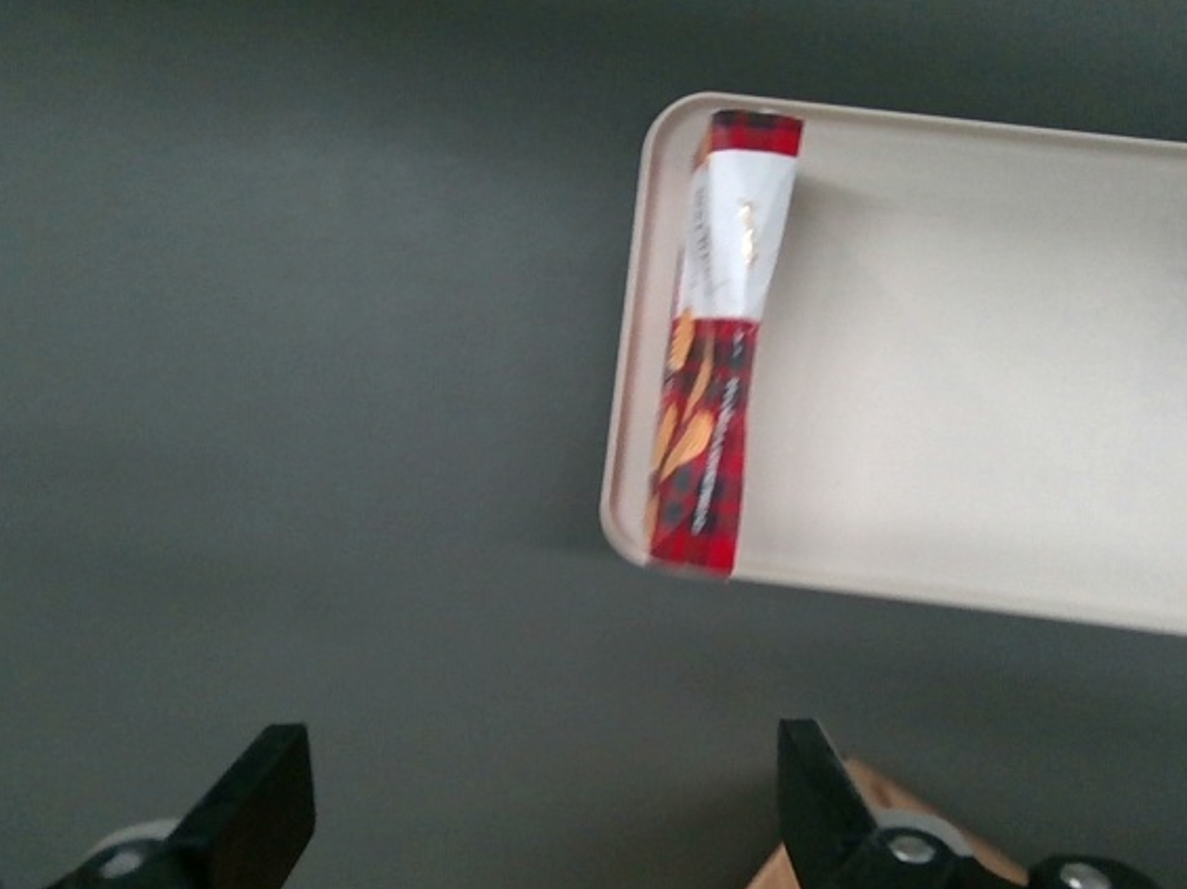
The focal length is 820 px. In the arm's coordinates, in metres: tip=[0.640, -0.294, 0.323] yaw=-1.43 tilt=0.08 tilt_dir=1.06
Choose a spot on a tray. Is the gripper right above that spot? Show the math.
Tray: pixel (1009, 385)
Where the gripper would land: (608, 493)
Gap right in the image ≈ 0.227 m
Gap up in the image ≈ 0.061 m
Image right, in the arm's axes = (cos(yaw), sin(yaw)) = (cos(-1.43), sin(-1.43)) = (0.140, -0.990)
Image up, in the arm's axes = (-sin(yaw), cos(yaw)) = (0.990, 0.140)
Move = gap right · image right + gap up · image up = 0.227 · (0.140, -0.990) + 0.061 · (0.990, 0.140) = (0.092, -0.216) m
New position = tip + move = (0.640, -0.294) + (0.092, -0.216) = (0.732, -0.510) m
Length of the move = √(0.092² + (-0.216)²) = 0.235 m
Lined up (within 0.02 m)? 0.235 ≥ 0.02, so no
